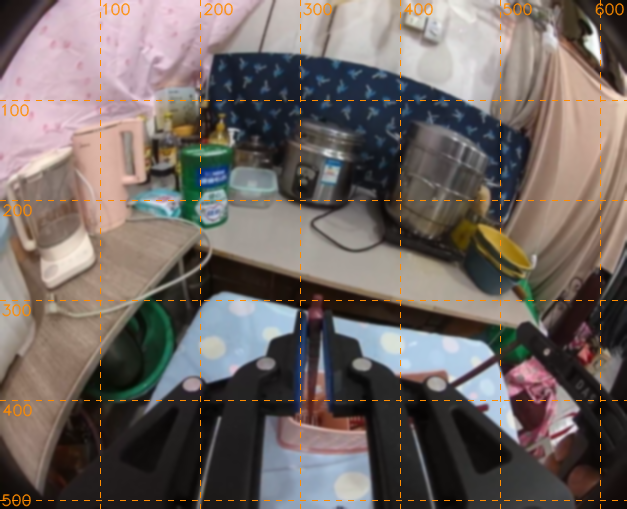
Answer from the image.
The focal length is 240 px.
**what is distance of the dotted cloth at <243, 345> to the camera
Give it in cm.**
37.7 cm

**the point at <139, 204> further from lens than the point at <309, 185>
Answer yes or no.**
no

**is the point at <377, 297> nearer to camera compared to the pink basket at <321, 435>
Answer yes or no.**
no

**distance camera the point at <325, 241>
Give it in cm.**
62.2 cm

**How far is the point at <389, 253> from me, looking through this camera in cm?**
64.7 cm

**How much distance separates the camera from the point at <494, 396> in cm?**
33.7 cm

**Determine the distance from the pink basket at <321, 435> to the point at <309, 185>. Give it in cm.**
63.7 cm

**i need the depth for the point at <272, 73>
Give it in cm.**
75.4 cm

